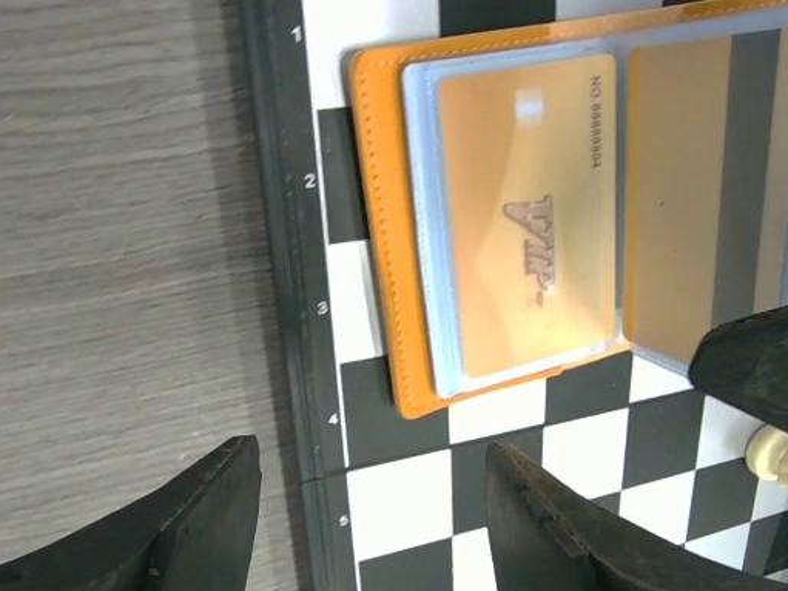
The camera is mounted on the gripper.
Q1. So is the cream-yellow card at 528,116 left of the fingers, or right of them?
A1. Right.

